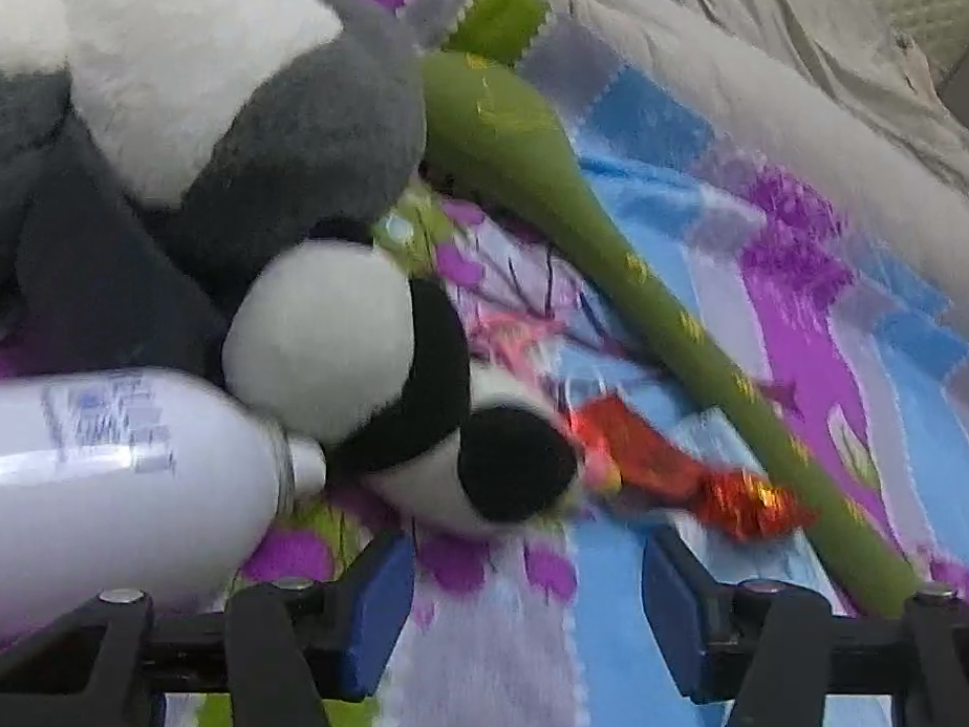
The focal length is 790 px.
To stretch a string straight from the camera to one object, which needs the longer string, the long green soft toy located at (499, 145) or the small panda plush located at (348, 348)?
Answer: the long green soft toy
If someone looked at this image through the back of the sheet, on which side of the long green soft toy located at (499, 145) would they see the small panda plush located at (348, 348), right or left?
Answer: right
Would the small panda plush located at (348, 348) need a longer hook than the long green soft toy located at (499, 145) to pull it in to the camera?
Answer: no
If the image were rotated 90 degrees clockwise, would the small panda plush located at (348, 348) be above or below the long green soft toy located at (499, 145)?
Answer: above
